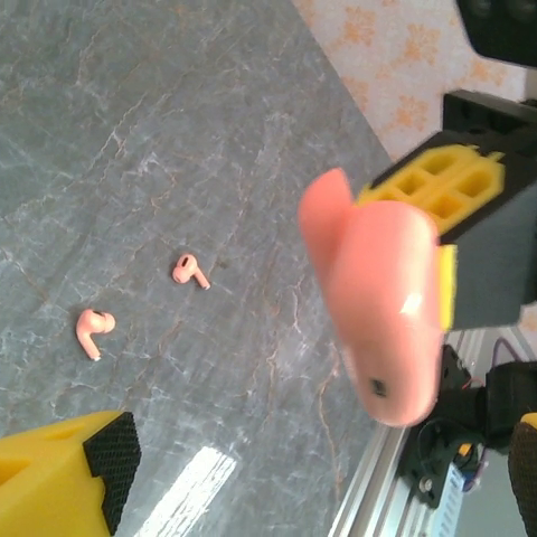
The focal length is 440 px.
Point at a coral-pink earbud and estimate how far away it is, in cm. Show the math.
Position in the image: (93, 321)
Edges: (83, 349), (101, 312)
Size in the image = √((101 - 83)² + (349 - 312)²) = 41 px
Physical size ≈ 2.6 cm
Depth = focal length · physical size / size in the image = 440 · 2.6 / 41 = 27.9 cm
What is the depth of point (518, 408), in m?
0.422
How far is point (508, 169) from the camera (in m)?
0.134
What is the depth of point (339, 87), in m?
0.599
